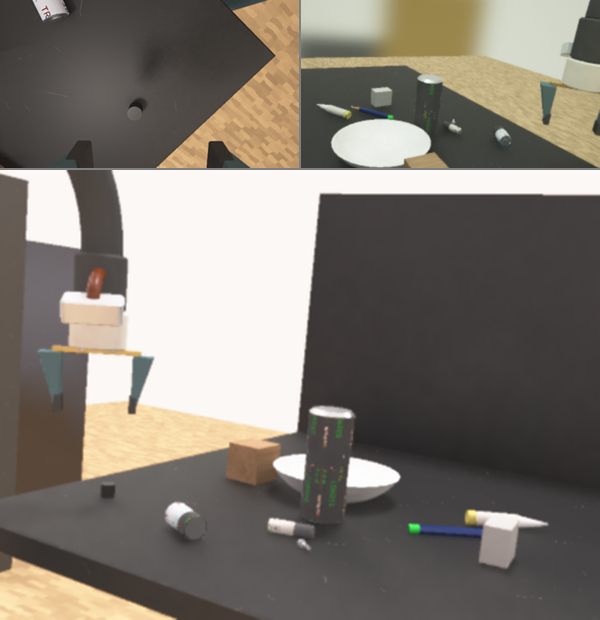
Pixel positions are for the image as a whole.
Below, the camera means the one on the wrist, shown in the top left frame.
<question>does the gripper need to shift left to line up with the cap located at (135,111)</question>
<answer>yes</answer>
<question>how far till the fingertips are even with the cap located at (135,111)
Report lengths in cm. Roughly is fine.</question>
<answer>around 9 cm</answer>
